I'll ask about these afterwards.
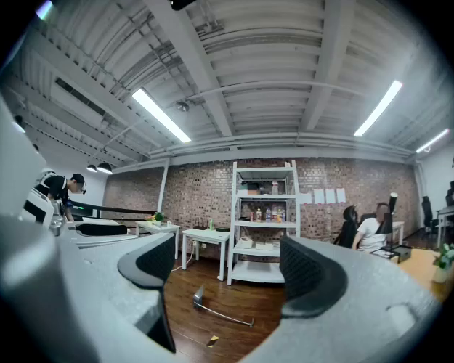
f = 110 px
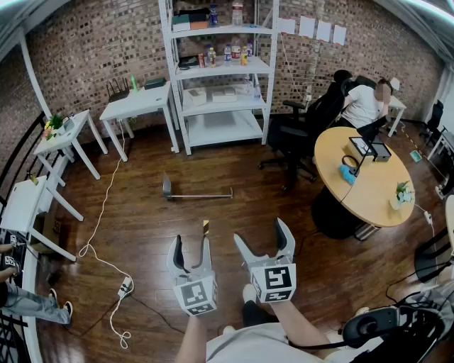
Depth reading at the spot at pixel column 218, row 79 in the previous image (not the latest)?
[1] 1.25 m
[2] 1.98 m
[1] 1.25 m
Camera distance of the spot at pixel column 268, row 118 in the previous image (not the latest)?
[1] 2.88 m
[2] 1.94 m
[2] 1.94 m
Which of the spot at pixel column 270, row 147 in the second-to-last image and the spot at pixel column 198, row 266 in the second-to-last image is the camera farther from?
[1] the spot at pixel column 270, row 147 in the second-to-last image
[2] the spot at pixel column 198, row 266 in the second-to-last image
[1] the spot at pixel column 270, row 147 in the second-to-last image
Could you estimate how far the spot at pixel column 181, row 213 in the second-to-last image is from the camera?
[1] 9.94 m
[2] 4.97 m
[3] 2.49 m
[3] 2.49 m
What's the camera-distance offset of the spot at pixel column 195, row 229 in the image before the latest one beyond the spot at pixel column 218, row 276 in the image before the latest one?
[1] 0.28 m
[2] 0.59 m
[2] 0.59 m
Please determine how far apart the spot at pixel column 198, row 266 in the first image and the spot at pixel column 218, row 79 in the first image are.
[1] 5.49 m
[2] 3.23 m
[2] 3.23 m
